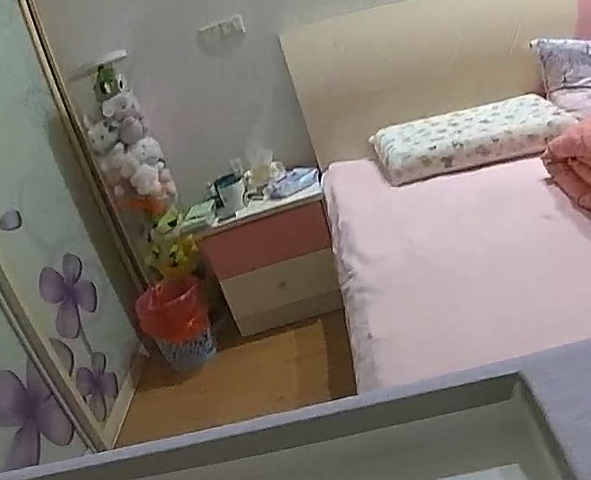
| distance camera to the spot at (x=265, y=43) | 7 feet. |
